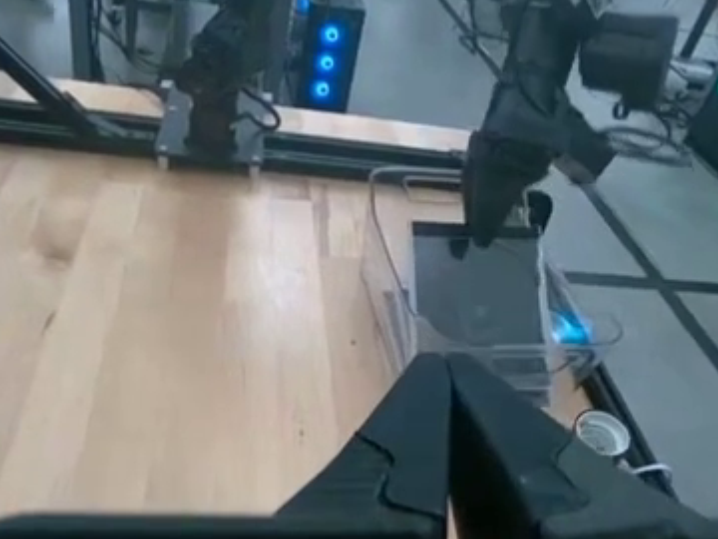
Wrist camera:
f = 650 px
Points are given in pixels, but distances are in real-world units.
Operator: Between the spot at pixel 328,422 and the spot at pixel 328,98, what's the distance?
Robot: 251.6 cm
Operator: Between the spot at pixel 248,186 and the spot at pixel 493,334, what's the distance?
Robot: 35.7 cm
Operator: Between the spot at pixel 365,292 and the spot at pixel 467,74, what's the distance?
Robot: 341.7 cm
Operator: Tell me by how much the spot at pixel 328,422 is farther from the camera than the spot at pixel 395,388.
Robot: 43.2 cm
Operator: The spot at pixel 328,98 nearer to the lens than the spot at pixel 365,292? Answer yes or no.
Robot: no
Operator: Work out whether the spot at pixel 467,74 or the spot at pixel 493,334 is the more distant one.
Robot: the spot at pixel 467,74
Operator: Depth to the spot at pixel 248,186, please.
Robot: 76.9 cm
